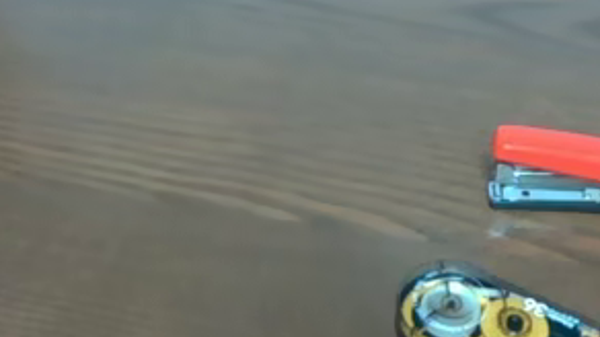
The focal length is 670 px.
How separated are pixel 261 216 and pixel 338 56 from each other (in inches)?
6.33

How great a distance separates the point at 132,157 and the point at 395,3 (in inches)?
9.57

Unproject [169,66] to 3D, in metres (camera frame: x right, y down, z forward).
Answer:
(-0.081, -0.065, 0.458)

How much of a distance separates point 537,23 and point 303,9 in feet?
0.580

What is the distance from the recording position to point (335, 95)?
424 mm

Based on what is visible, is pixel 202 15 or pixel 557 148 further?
pixel 202 15

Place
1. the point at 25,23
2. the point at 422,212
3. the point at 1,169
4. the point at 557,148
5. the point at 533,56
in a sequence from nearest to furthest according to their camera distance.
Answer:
1. the point at 557,148
2. the point at 422,212
3. the point at 1,169
4. the point at 533,56
5. the point at 25,23

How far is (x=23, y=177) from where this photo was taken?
1.235 feet

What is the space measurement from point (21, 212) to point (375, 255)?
0.576 feet

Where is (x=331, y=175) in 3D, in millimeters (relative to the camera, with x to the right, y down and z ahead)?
(18, 4, 364)

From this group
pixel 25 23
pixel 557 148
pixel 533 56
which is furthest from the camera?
pixel 25 23

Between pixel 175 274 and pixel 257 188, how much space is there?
6.7 cm

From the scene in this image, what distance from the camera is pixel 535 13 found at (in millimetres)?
500

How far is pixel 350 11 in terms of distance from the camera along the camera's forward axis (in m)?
0.511

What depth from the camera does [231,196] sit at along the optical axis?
355 mm

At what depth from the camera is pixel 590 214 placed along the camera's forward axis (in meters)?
0.327

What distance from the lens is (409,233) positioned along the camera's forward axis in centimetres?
32.6

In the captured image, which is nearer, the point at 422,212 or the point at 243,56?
the point at 422,212

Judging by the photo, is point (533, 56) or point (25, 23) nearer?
point (533, 56)

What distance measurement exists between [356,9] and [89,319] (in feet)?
1.024

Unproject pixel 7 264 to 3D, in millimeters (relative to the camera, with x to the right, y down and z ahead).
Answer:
(-131, 44, 329)

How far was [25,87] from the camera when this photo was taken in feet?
1.457

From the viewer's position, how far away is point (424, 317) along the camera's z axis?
270mm
